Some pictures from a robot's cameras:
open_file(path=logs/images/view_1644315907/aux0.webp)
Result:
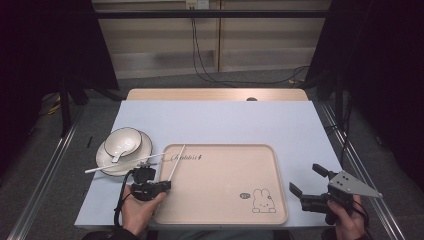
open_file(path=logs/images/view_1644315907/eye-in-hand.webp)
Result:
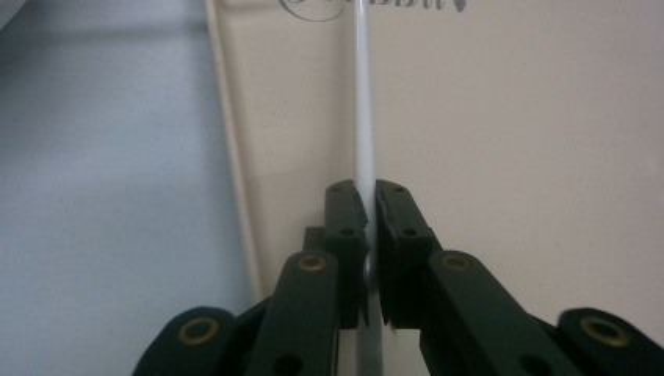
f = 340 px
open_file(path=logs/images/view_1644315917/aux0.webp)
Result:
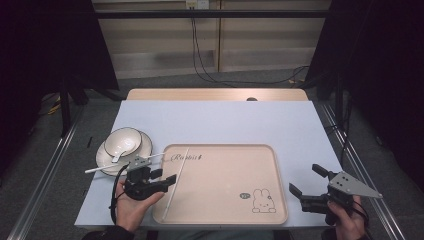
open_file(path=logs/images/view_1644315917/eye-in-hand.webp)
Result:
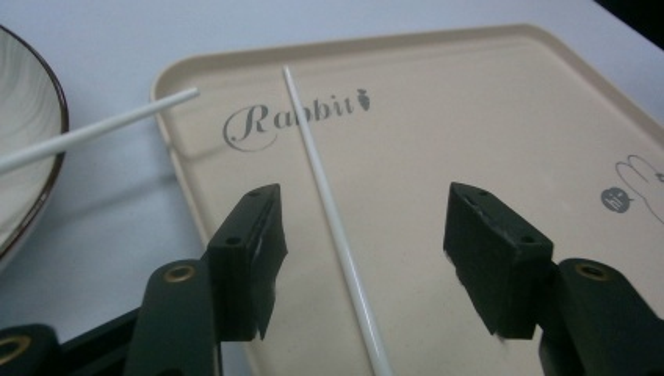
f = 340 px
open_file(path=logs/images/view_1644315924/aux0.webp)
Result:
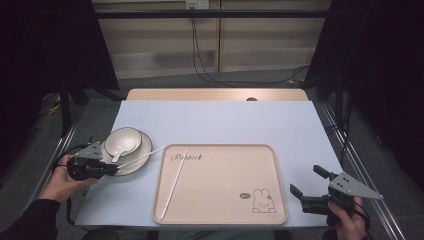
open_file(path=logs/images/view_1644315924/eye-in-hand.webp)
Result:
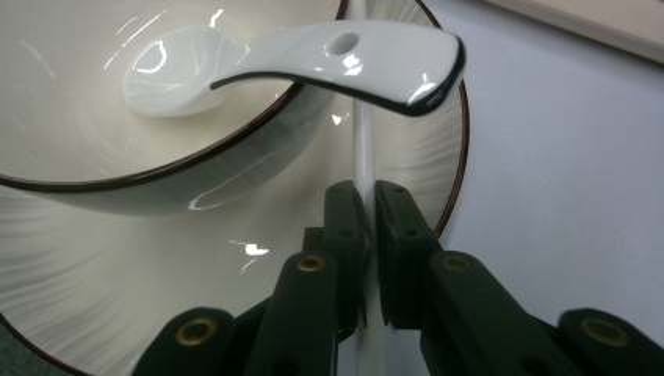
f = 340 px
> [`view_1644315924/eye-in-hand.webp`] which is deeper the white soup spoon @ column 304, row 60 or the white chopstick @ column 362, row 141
That's the white chopstick.
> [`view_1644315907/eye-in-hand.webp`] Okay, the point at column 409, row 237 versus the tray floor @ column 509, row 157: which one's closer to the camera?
The point at column 409, row 237 is in front.
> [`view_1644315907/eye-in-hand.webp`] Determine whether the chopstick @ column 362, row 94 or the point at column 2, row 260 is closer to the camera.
The point at column 2, row 260 is in front.
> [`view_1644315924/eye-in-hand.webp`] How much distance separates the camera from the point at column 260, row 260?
Somewhere near 129 millimeters.
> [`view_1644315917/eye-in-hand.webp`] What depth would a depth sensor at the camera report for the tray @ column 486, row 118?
The depth is 251 millimeters.
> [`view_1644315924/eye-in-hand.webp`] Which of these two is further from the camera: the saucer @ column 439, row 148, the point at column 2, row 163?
The saucer @ column 439, row 148, by depth.
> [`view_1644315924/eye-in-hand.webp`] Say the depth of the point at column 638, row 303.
Its depth is about 120 millimeters.
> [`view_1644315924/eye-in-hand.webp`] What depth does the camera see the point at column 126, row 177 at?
Depth: 71 millimeters.
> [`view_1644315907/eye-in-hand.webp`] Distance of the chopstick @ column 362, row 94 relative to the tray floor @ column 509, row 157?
I'd say 75 millimeters.
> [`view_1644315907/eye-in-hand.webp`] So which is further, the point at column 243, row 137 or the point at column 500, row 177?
The point at column 500, row 177.
